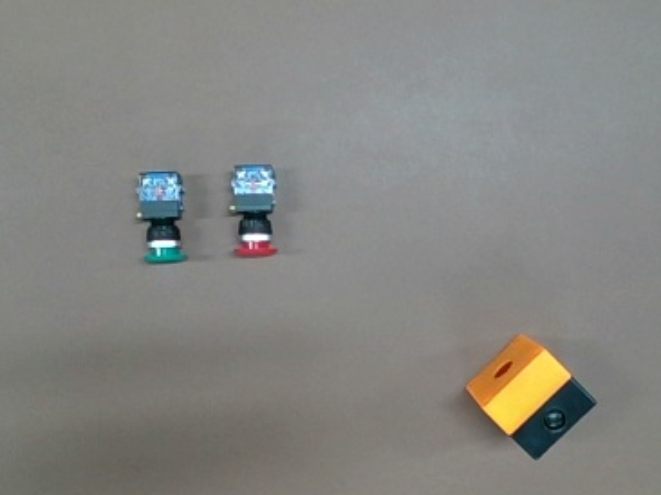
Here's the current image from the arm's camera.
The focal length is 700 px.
<question>camera to the spot at (315,82) distance pls</question>
<answer>about 631 millimetres</answer>
<question>Tell me how far into the scene the orange box near (528,394) sits, measured from the camera.</question>
<answer>about 571 millimetres</answer>
<question>What is the direct line distance between the spot at (87,141) and the orange box near (528,394)?</question>
<answer>about 443 millimetres</answer>
<question>Need depth of the spot at (486,20) from the camera.</question>
<answer>about 628 millimetres</answer>
<question>How distant is the spot at (392,212) from the spot at (486,20)?</question>
<answer>about 187 millimetres</answer>
